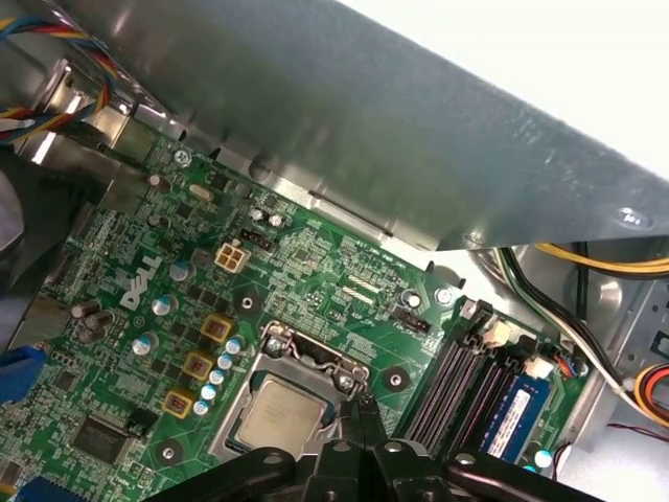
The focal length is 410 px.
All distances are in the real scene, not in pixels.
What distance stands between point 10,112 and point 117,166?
1.38 inches

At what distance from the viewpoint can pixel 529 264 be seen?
20.2 cm

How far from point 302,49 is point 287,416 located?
6.12 inches

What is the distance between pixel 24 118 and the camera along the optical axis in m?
0.13

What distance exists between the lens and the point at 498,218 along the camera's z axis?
93 millimetres

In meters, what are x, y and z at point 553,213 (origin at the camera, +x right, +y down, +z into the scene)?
(0.039, -0.008, 0.074)

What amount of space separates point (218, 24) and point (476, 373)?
0.560 feet

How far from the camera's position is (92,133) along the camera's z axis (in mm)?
155

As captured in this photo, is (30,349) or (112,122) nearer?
(112,122)

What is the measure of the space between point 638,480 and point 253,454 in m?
0.21

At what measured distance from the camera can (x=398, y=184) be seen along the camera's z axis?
109 millimetres

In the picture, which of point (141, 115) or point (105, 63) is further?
point (141, 115)

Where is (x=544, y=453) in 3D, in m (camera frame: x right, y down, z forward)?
(0.093, 0.087, 0.181)

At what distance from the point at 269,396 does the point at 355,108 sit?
140 mm

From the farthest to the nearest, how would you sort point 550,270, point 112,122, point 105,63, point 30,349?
point 550,270, point 30,349, point 112,122, point 105,63

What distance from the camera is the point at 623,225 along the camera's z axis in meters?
0.06

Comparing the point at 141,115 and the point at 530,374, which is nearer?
the point at 530,374

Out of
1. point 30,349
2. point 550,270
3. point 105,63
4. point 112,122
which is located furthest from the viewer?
point 550,270

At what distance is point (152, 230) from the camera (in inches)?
7.28

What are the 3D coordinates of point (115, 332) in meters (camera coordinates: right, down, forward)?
(-0.098, 0.034, 0.184)

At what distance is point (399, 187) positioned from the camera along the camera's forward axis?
112 millimetres

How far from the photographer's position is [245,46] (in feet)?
0.24

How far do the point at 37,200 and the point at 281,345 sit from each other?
10.6cm
